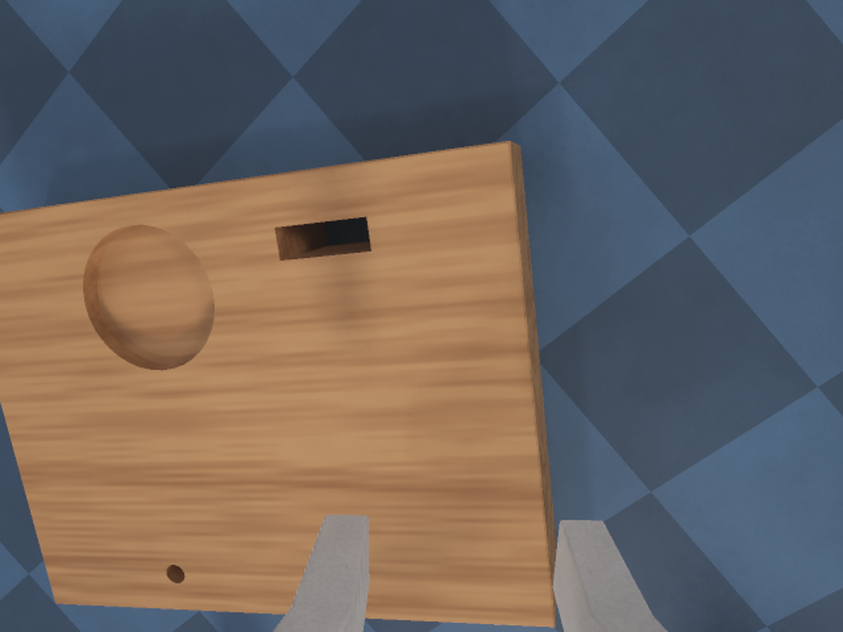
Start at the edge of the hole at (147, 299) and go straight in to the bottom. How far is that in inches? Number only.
0.2
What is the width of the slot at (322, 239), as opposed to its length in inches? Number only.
0.3
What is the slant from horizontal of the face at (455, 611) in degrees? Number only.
0
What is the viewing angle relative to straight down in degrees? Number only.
18
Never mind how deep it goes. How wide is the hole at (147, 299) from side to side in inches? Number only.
1.7
